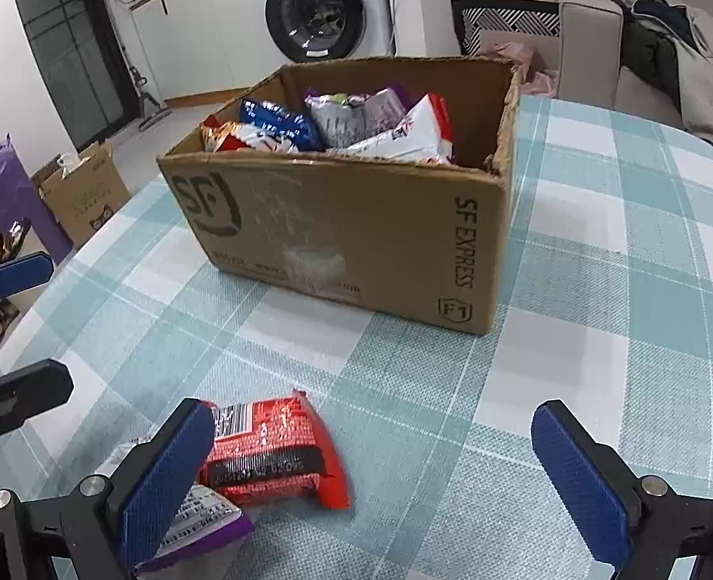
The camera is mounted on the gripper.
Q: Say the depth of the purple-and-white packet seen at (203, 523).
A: I'd say 4.9 inches.
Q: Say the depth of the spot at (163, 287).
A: I'd say 11.2 inches.
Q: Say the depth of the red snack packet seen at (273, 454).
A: I'd say 5.9 inches.
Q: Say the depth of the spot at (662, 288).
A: I'd say 7.7 inches.
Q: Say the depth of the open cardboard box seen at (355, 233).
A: I'd say 7.1 inches.
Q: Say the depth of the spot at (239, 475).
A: I'd say 5.8 inches.
